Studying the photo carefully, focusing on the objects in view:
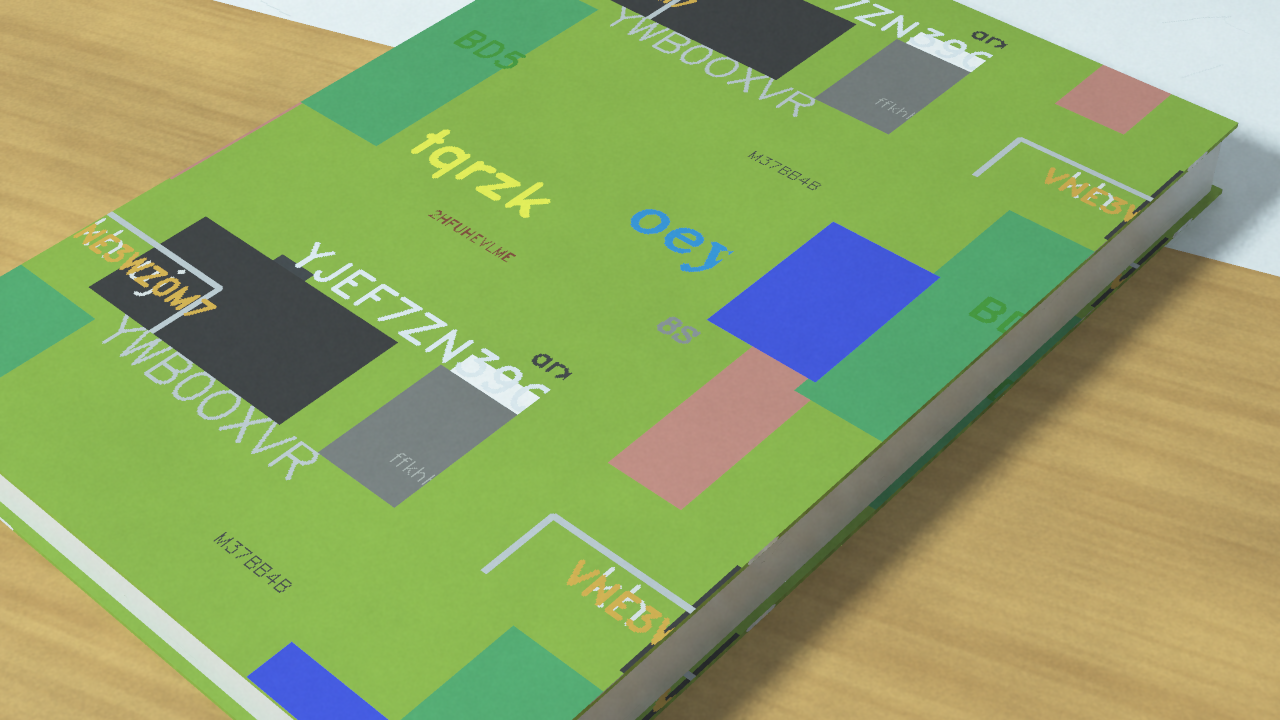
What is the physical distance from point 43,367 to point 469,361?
7.0 centimetres

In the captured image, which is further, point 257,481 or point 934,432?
point 934,432

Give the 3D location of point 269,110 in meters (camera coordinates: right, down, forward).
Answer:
(-0.076, -0.051, 0.390)

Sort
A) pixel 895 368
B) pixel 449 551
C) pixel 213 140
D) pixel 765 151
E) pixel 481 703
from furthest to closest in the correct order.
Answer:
pixel 213 140 > pixel 765 151 > pixel 895 368 > pixel 449 551 > pixel 481 703

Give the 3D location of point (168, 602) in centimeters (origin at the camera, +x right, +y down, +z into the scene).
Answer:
(-6.8, 3.5, 27.3)

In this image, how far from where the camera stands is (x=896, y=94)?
1.183ft

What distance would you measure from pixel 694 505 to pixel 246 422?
7.3cm

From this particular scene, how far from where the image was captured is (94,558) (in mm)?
290

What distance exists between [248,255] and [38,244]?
0.180ft

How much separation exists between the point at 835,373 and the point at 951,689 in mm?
55

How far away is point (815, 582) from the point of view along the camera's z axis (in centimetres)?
29.5

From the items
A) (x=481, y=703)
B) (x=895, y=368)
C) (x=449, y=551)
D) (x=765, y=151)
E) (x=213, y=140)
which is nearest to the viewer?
(x=481, y=703)

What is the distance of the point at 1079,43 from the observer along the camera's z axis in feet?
1.318

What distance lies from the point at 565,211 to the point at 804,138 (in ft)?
0.158

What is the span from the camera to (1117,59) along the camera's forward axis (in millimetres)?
397

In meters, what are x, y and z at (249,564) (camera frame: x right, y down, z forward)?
(-0.057, 0.030, 0.278)

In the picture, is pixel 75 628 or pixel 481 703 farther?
pixel 75 628

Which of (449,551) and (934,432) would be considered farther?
(934,432)

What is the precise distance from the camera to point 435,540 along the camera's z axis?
28.1cm

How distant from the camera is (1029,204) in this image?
1.101 ft

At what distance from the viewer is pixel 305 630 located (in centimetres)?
26.9

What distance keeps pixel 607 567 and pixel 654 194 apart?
0.088 metres

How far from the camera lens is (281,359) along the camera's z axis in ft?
1.018
